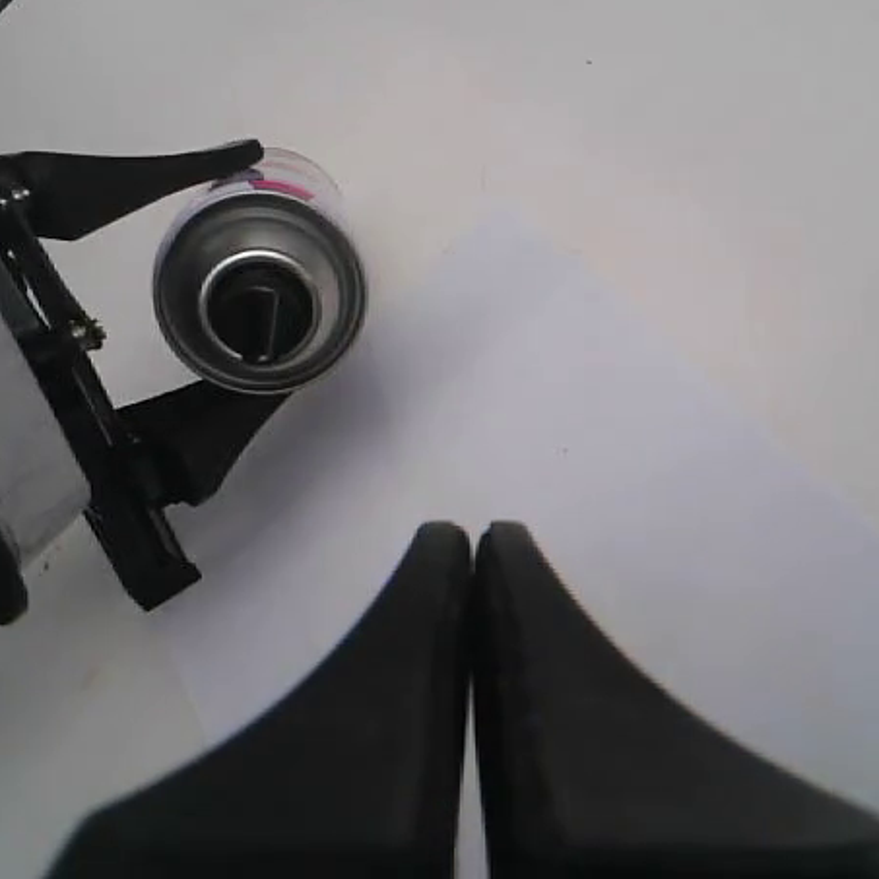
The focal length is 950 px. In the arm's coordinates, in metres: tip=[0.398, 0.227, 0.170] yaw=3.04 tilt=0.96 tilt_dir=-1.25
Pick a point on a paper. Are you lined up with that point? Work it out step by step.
Paper: pixel (513, 394)
Spot straight below the gripper: (791, 784)
Error right in the picture ≈ -0.085 m
Error up in the picture ≈ 0.144 m
Picture right, in the arm's axes = (cos(yaw), sin(yaw)) = (cos(3.04), sin(3.04)) = (-0.995, 0.101)
Picture up, in the arm's axes = (-sin(yaw), cos(yaw)) = (-0.101, -0.995)
Move = error right × picture right + error up × picture up = -0.085 × (-0.995, 0.101) + 0.144 × (-0.101, -0.995) = (0.070, -0.152) m
Target = tip + move = (0.398, 0.227) + (0.070, -0.152) = (0.468, 0.075) m
Length of the move = √(0.070² + (-0.152)²) = 0.167 m
Lined up (within 0.02 m)? 0.167 ≥ 0.02, so no
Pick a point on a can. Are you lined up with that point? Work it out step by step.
Can: pixel (259, 272)
Spot straight below the gripper: (791, 784)
Error right in the picture ≈ -0.090 m
Error up in the picture ≈ 0.116 m
Picture right, in the arm's axes = (cos(yaw), sin(yaw)) = (cos(3.04), sin(3.04)) = (-0.995, 0.101)
Picture up, in the arm's axes = (-sin(yaw), cos(yaw)) = (-0.101, -0.995)
Move = error right × picture right + error up × picture up = -0.090 × (-0.995, 0.101) + 0.116 × (-0.101, -0.995) = (0.078, -0.125) m
Target = tip + move = (0.398, 0.227) + (0.078, -0.125) = (0.476, 0.102) m
Length of the move = √(0.078² + (-0.125)²) = 0.147 m
Lined up (within 0.02 m)? 0.147 ≥ 0.02, so no
